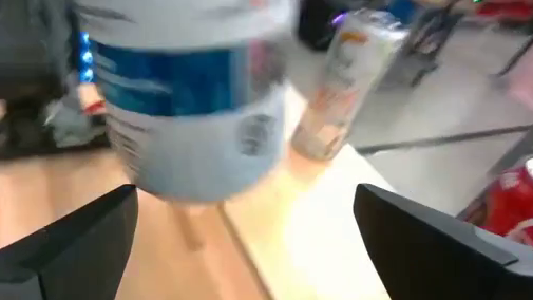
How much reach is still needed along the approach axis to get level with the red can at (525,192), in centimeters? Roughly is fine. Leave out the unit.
9
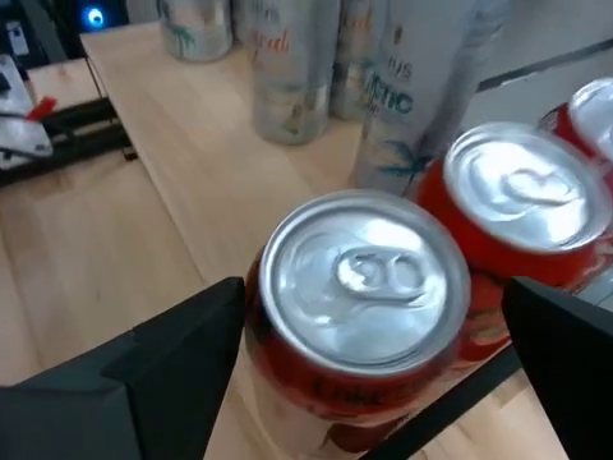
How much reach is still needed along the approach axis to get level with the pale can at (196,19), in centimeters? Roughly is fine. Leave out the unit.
26
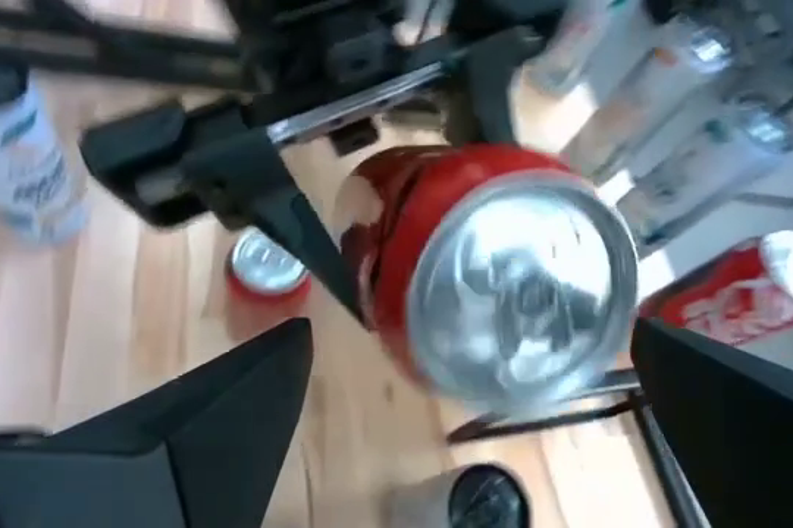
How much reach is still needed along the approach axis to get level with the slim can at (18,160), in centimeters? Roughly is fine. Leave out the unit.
23
